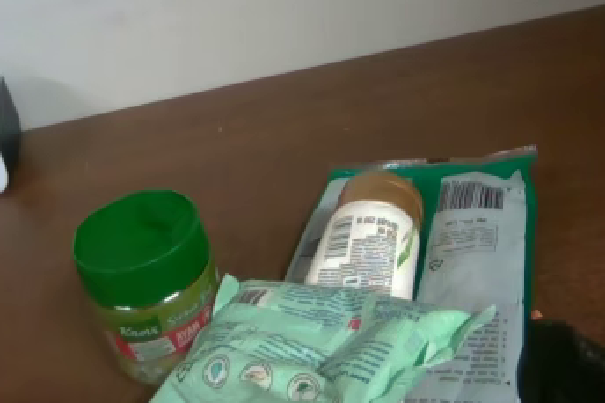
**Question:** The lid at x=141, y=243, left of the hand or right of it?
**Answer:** Left.

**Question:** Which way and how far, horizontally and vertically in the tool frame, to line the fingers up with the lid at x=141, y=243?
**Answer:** Left 1.6 inches; down 3.4 inches.

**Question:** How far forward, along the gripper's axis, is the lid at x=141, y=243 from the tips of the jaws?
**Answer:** About 6.1 inches.

